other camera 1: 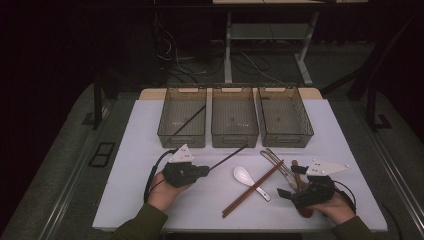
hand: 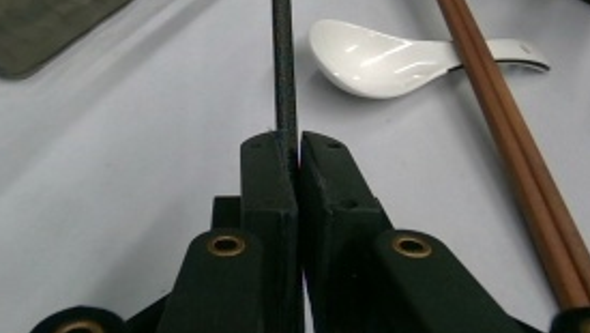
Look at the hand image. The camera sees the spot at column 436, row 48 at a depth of 215mm.
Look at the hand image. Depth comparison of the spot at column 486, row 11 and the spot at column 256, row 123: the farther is the spot at column 486, row 11.
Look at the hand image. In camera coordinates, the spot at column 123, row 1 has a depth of 202mm.
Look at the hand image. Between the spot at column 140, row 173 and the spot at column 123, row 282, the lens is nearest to the spot at column 123, row 282.
